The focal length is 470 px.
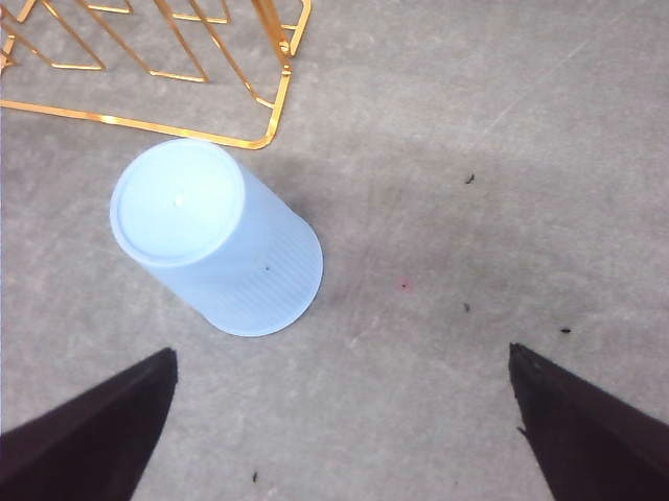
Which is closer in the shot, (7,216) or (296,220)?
(296,220)

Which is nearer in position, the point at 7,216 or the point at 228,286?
the point at 228,286

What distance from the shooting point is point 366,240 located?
289mm

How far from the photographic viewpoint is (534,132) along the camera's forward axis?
29.7 cm

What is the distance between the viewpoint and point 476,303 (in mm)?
270

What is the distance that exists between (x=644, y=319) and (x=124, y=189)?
267 millimetres

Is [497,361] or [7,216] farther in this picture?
[7,216]

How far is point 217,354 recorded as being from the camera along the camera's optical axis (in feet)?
0.915

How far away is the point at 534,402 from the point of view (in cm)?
10.7

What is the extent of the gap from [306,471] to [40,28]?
38.5cm

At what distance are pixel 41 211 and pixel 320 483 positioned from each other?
25.5 centimetres

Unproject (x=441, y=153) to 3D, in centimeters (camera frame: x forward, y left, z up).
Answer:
(30.0, -6.2, 6.1)

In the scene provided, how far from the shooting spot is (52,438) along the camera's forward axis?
3.09 inches

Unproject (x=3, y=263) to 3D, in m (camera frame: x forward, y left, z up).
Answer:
(0.314, 0.225, -0.009)

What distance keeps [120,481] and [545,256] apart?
9.61 inches

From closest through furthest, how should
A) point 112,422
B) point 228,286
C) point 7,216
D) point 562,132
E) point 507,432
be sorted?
point 112,422
point 228,286
point 507,432
point 562,132
point 7,216

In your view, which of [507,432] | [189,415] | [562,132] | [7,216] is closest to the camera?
[507,432]

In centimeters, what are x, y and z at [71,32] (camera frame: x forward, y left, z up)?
(32.2, 18.5, 14.7)

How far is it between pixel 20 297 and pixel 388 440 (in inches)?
9.76

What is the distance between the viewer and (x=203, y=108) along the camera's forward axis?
332 mm

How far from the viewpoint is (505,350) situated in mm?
261

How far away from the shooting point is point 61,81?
35.5 cm

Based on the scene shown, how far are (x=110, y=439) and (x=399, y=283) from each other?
204 mm
